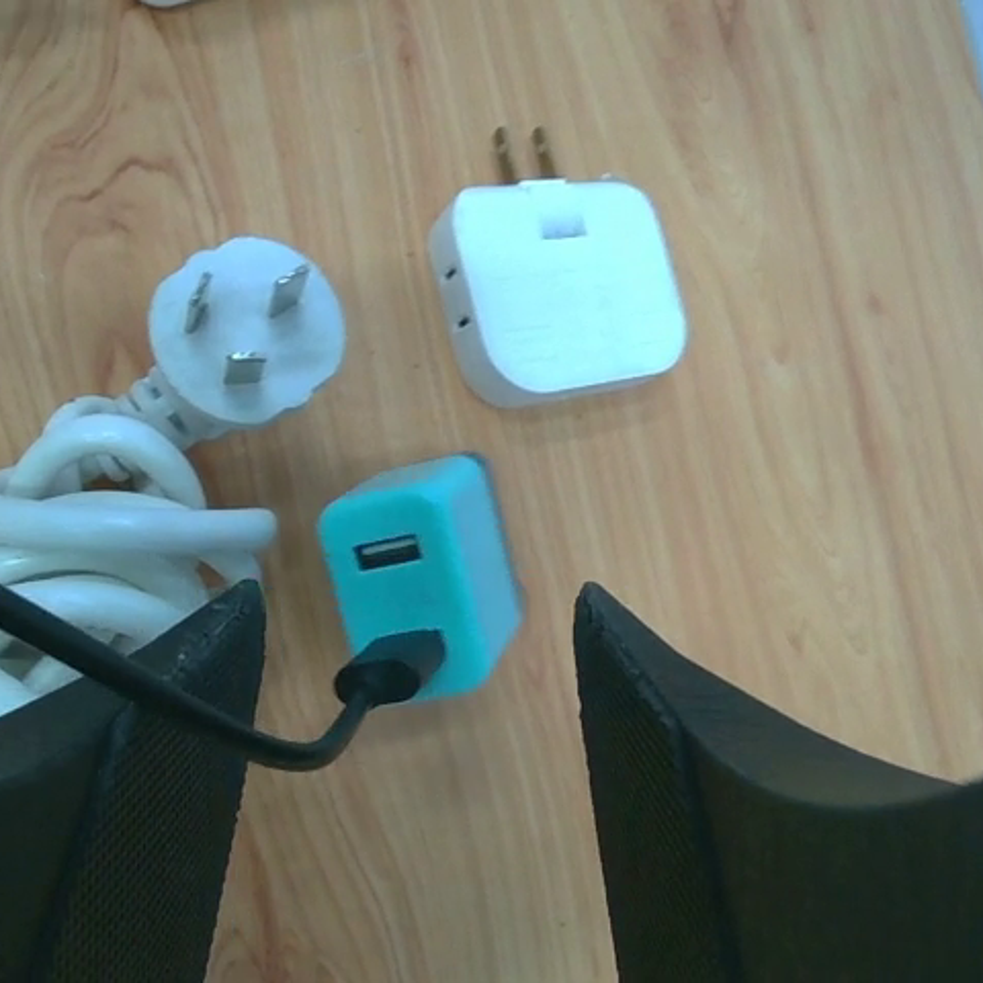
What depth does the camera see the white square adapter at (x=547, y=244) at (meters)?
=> 0.225 m
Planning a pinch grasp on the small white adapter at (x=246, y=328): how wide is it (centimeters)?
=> 4.3 cm
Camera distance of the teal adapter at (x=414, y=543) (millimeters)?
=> 151 mm
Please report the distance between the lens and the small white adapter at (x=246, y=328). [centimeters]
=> 15.9 cm
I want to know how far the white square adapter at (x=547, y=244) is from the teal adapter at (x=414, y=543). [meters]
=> 0.108 m
